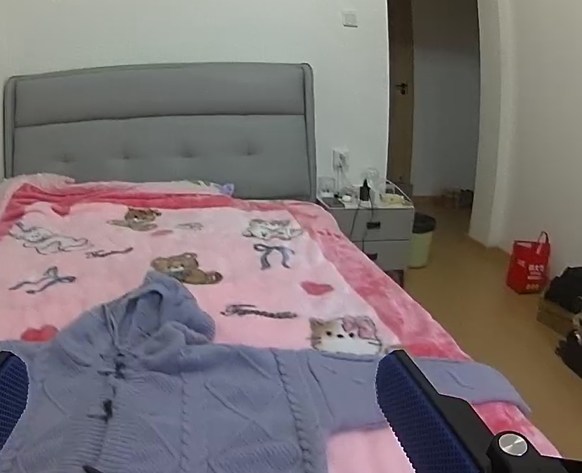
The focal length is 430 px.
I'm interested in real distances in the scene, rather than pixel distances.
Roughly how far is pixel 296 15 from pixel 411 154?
2.390 m

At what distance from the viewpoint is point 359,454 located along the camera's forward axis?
1.677 ft

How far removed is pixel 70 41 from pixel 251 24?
967 millimetres

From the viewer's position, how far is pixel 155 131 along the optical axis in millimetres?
1945

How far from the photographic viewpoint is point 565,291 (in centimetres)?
174.0

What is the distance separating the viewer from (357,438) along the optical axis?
540 mm

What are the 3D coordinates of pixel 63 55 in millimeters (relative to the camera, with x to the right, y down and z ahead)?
(-1148, -969, 1872)

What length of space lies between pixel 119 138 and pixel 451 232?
2.577 m

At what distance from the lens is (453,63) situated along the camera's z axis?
156.29 inches

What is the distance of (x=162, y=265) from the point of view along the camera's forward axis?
1120 mm

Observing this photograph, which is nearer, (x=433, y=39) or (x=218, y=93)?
(x=218, y=93)

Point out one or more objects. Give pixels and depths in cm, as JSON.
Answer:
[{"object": "nightstand", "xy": [369, 221], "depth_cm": 208.5}, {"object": "red bag", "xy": [531, 266], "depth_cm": 217.8}]

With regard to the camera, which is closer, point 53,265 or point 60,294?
point 60,294

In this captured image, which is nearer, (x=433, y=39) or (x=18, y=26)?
(x=18, y=26)

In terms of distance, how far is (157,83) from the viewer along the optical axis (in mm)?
1944

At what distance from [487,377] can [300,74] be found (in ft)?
5.973

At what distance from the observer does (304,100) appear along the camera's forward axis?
2119 mm

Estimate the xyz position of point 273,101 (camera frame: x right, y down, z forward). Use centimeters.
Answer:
(-7.1, -67.4, 208.1)
